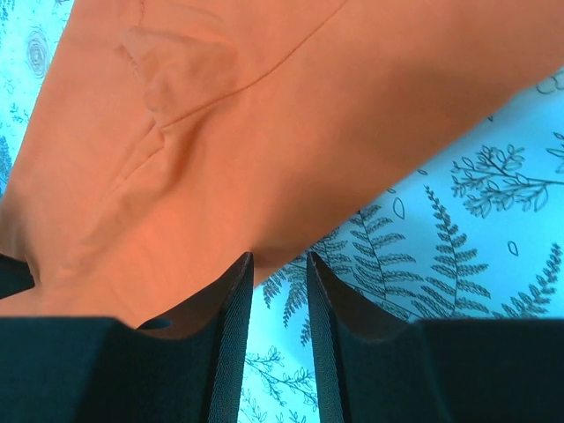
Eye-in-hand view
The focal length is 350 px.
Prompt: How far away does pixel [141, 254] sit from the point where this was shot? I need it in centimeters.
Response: Somewhere near 21.7 centimeters.

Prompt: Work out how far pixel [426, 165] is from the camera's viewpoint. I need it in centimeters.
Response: The camera is 12.6 centimeters from pixel [426, 165].

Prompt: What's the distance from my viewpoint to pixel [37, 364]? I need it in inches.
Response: 1.2 inches or so.

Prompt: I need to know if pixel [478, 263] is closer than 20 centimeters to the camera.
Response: yes

